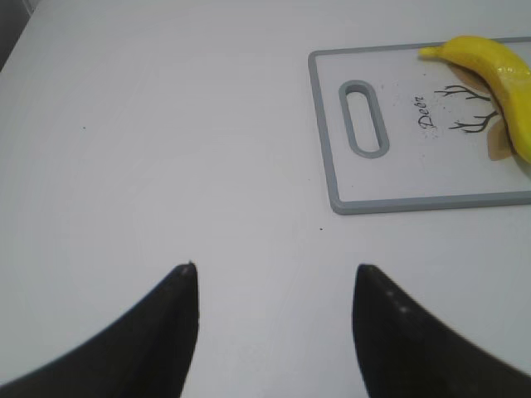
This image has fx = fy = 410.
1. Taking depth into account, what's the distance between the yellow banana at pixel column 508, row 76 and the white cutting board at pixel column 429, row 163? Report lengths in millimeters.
roughly 127 mm
